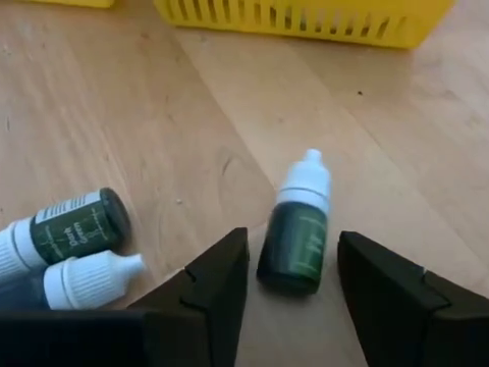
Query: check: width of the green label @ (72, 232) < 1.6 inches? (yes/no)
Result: yes
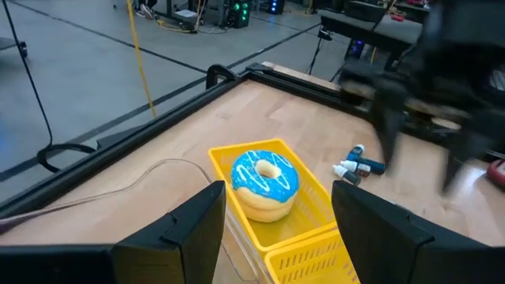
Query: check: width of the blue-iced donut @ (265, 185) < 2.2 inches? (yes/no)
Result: no
